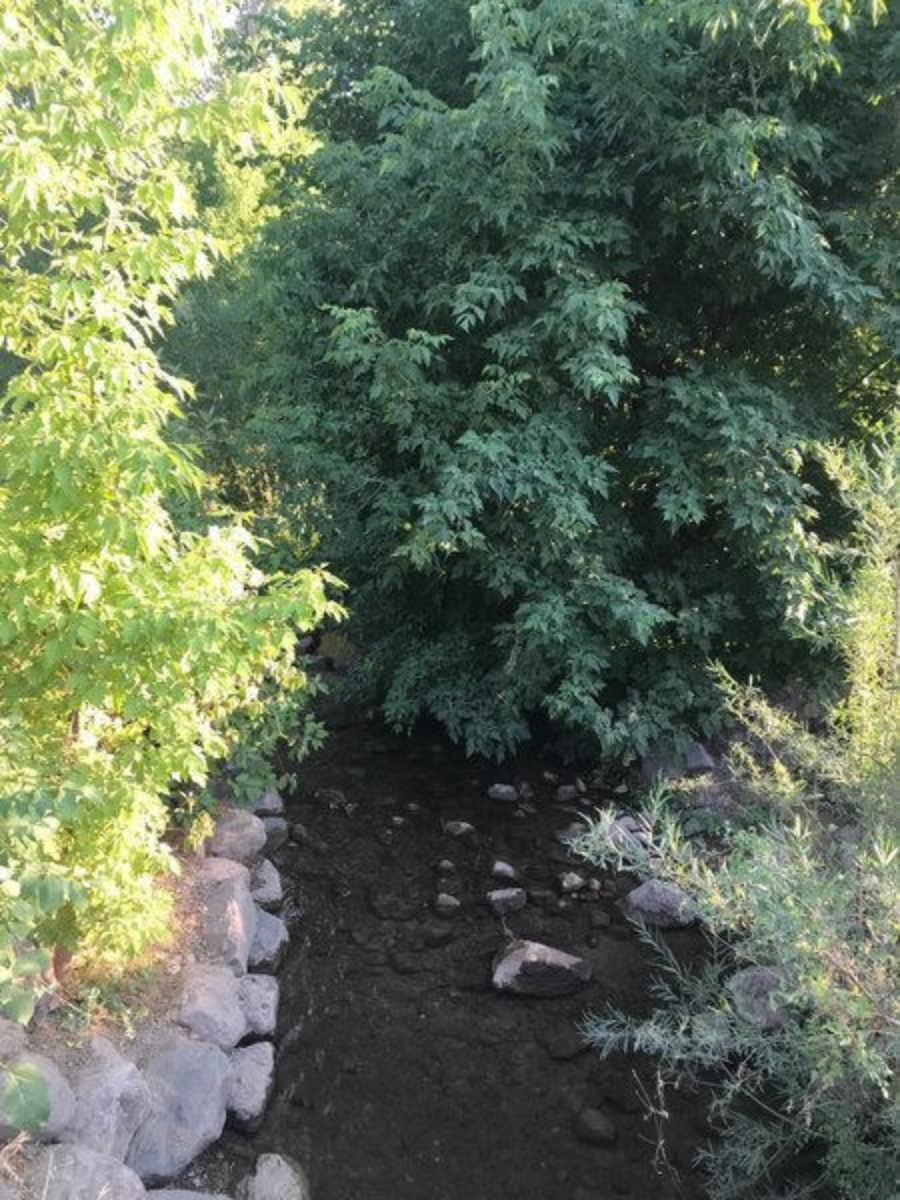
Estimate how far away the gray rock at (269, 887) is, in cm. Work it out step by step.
Opposite edges: (263, 858), (271, 910)
True size ~ 28.4 cm
Apparent size = sqrt((271 - 263)**2 + (910 - 858)**2) = 53 px
Focal length ~ 1000 px
Depth = focal length * true size / apparent size = 1000 * 28.4 / 53 = 535.8 cm
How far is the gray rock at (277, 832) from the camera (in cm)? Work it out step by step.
Opposite edges: (272, 816), (272, 853)
True size ~ 23.2 cm
Apparent size = 853 - 816 = 37 px
Depth = focal length * true size / apparent size = 1000 * 23.2 / 37 = 627.0 cm
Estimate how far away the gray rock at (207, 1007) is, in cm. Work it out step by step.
Opposite edges: (222, 966), (222, 1049)
True size ~ 34.4 cm
Apparent size = 1049 - 966 = 83 px
Depth = focal length * true size / apparent size = 1000 * 34.4 / 83 = 414.5 cm
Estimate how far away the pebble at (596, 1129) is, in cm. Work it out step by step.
Opposite edges: (574, 1127), (616, 1127)
True size ~ 16.5 cm
Apparent size = 616 - 574 = 42 px
Depth = focal length * true size / apparent size = 1000 * 16.5 / 42 = 392.9 cm
